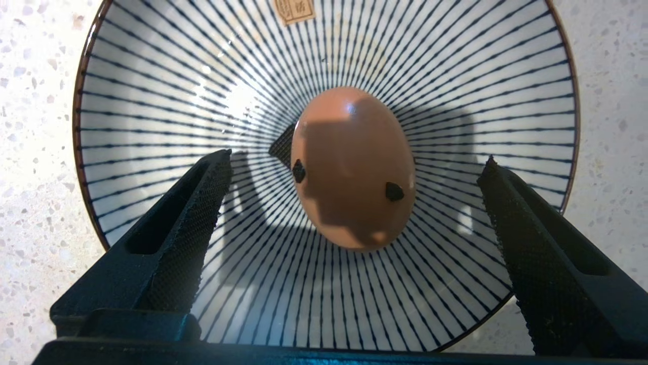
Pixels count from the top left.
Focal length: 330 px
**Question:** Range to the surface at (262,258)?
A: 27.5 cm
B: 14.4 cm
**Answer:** B

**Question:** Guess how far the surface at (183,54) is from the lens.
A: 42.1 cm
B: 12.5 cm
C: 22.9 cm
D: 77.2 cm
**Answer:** B

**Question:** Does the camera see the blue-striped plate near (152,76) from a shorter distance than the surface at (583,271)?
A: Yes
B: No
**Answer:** B

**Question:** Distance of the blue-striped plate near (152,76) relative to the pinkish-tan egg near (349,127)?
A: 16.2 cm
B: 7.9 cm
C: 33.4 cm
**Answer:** B

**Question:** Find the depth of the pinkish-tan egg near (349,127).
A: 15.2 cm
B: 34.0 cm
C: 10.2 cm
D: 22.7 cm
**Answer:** C

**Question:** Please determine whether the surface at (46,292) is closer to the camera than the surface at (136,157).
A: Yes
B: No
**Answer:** B

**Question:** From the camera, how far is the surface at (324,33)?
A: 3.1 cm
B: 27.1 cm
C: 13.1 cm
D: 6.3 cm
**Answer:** C

